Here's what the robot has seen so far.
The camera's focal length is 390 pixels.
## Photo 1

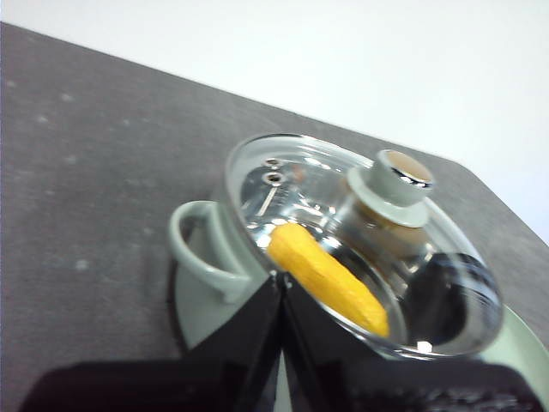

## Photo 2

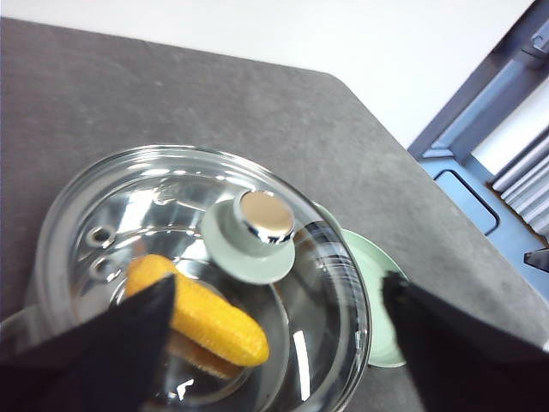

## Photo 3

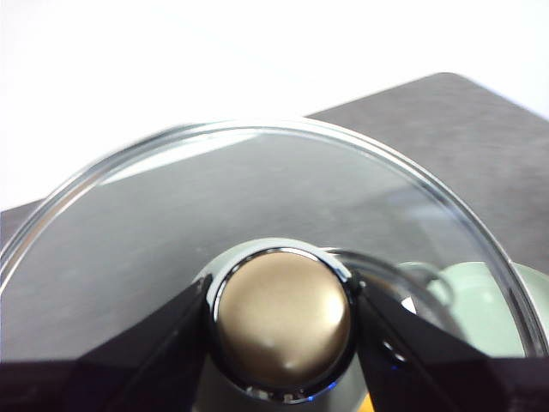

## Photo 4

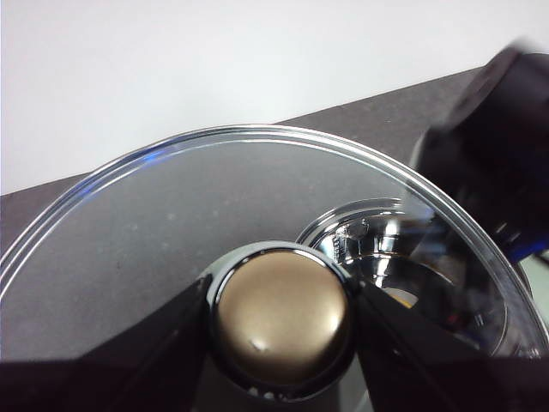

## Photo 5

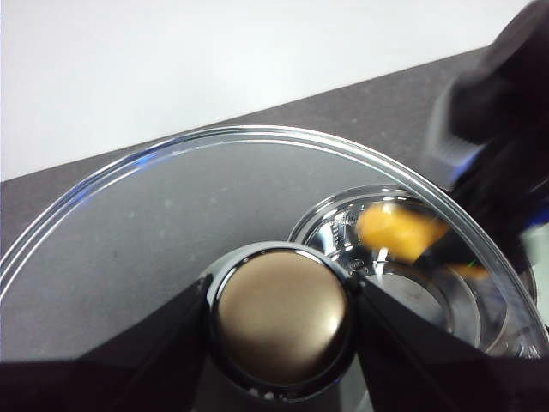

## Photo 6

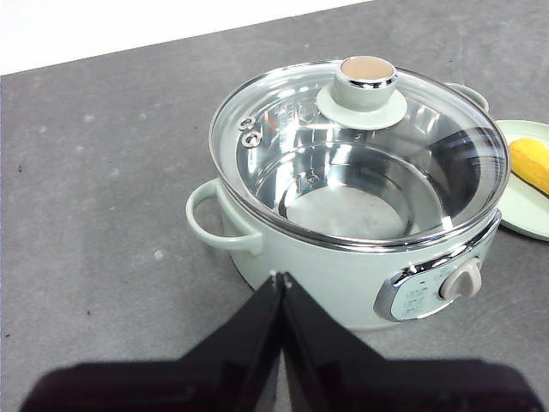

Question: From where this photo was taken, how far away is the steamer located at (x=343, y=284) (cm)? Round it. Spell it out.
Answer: twenty-eight centimetres

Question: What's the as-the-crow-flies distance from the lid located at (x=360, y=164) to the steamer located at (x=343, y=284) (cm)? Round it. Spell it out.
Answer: seventeen centimetres

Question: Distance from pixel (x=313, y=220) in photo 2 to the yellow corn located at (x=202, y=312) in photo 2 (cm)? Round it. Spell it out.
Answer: thirteen centimetres

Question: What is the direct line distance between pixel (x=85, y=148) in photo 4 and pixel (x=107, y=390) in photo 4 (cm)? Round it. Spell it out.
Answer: eighty-two centimetres

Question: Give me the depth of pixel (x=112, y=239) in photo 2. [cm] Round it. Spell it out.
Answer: thirty centimetres

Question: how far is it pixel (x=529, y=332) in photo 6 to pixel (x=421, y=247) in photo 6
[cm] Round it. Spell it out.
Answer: nineteen centimetres

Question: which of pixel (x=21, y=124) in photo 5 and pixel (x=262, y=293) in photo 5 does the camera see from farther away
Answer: pixel (x=21, y=124) in photo 5

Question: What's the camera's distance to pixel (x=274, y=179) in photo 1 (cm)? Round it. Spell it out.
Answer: thirty-six centimetres

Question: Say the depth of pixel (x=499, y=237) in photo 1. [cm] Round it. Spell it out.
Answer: seventy-seven centimetres

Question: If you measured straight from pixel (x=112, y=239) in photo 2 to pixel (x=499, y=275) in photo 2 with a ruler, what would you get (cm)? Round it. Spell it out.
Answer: seventy-three centimetres

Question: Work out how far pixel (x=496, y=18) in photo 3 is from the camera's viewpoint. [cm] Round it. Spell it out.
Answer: ninety-seven centimetres

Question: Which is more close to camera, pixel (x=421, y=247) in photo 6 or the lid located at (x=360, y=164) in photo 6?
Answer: pixel (x=421, y=247) in photo 6

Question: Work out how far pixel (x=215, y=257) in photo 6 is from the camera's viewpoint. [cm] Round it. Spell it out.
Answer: forty-two centimetres

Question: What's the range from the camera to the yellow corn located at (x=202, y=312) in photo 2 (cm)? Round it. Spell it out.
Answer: thirty centimetres

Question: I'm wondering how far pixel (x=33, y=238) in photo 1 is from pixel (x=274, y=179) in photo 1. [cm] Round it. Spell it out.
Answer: twenty-one centimetres

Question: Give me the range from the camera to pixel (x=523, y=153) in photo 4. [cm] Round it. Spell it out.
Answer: twenty-two centimetres

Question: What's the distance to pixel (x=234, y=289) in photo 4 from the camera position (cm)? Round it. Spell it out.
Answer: eleven centimetres

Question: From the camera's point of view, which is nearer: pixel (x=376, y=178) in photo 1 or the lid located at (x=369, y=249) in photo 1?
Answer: pixel (x=376, y=178) in photo 1

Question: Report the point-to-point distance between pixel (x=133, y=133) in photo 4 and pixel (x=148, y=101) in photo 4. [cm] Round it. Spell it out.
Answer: eight centimetres

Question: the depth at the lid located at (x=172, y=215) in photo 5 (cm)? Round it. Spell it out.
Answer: sixty-five centimetres

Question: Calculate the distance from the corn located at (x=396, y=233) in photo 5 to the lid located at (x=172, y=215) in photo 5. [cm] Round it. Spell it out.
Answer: forty-six centimetres

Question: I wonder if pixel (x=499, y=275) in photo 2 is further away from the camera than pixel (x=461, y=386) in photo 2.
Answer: yes

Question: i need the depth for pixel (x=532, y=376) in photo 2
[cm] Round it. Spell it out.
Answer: seven centimetres

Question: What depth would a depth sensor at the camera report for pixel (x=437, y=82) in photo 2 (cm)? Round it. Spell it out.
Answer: one hundred forty centimetres

